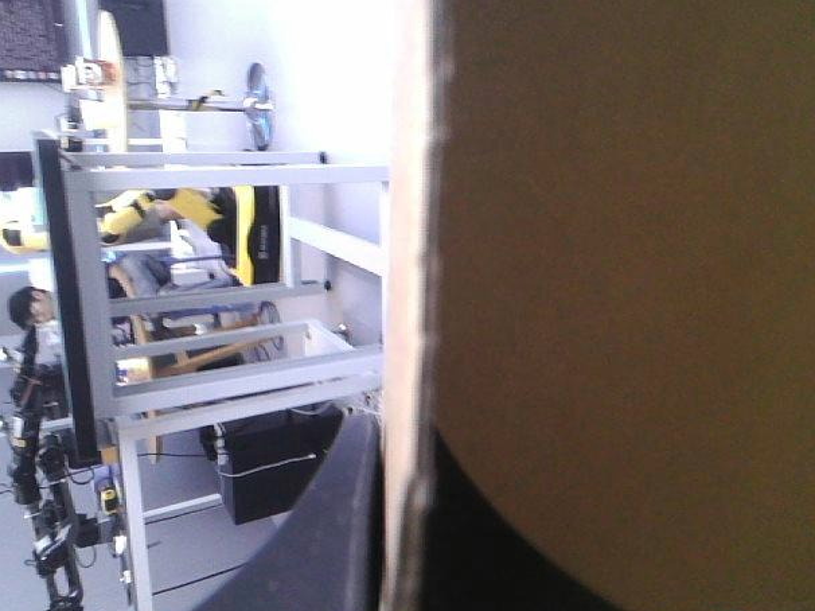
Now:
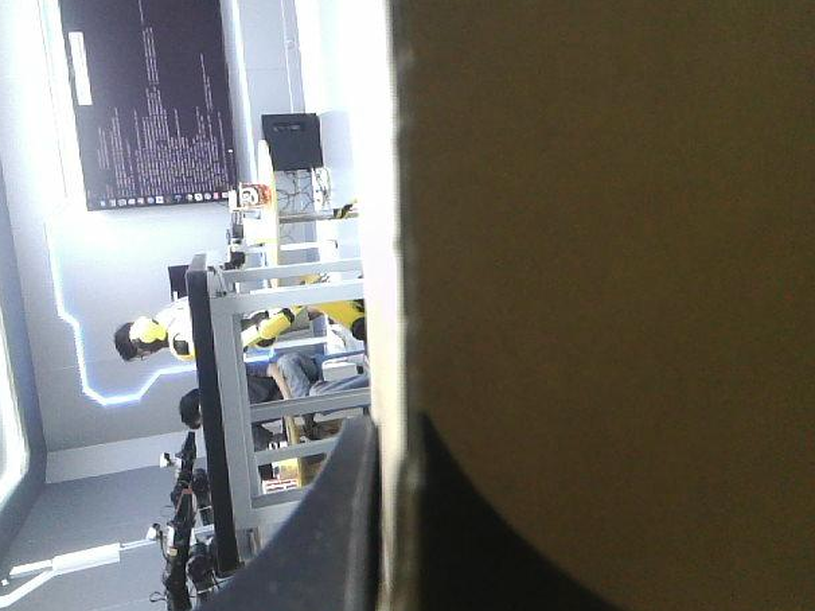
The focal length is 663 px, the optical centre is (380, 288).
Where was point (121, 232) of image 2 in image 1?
out of view
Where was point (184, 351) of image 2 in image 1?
[16, 242]
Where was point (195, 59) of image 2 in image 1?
out of view
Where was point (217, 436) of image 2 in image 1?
[74, 325]
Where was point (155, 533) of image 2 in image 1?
[0, 424]
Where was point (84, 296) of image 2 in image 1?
out of view
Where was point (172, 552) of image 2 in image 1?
[20, 443]
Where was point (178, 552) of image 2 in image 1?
[27, 443]
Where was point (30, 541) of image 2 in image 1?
out of view
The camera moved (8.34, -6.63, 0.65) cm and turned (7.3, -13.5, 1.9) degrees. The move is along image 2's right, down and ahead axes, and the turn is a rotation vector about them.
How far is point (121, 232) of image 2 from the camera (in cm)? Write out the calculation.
Match in image 1: out of view, so can't triangulate
Depth by eye ~ 547.9 cm
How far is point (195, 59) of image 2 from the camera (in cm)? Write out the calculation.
Match in image 1: out of view, so can't triangulate
Depth by eye ~ 533.7 cm
